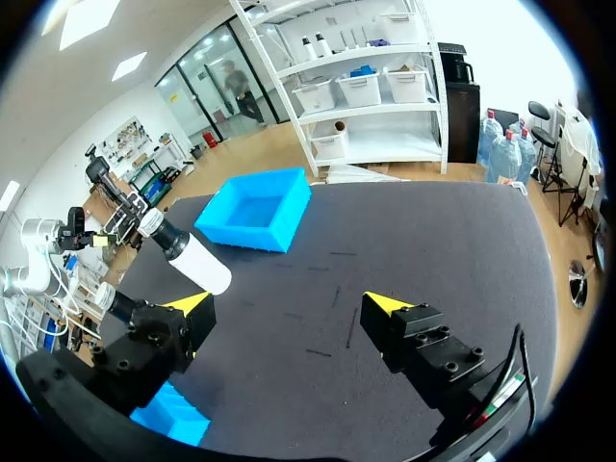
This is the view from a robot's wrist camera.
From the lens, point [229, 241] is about 41.9 centimetres away.
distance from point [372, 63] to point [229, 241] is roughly 168.0 centimetres
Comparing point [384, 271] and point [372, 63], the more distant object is point [372, 63].
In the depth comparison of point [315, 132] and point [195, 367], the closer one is point [195, 367].
